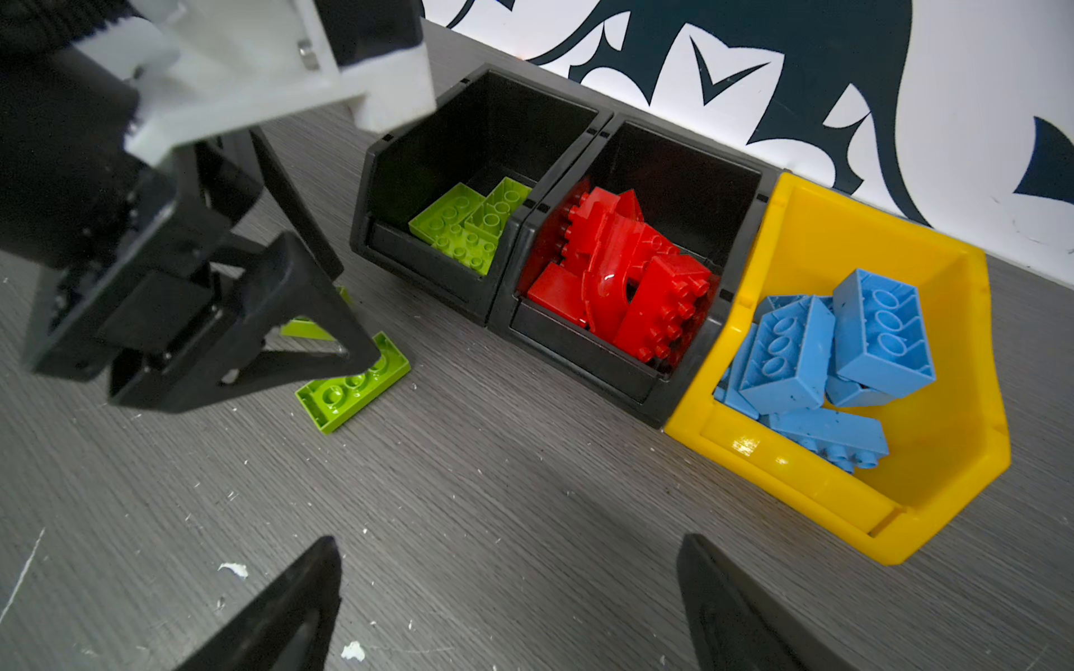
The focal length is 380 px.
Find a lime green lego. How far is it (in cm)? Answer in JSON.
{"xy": [337, 397], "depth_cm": 23.8}
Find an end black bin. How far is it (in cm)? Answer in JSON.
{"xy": [501, 129], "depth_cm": 34.4}
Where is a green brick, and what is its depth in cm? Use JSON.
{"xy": [445, 215], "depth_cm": 30.5}
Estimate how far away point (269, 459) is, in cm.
22.8
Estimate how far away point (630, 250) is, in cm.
22.9
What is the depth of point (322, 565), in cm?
8.4
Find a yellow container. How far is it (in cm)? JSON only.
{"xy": [885, 509], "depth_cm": 17.6}
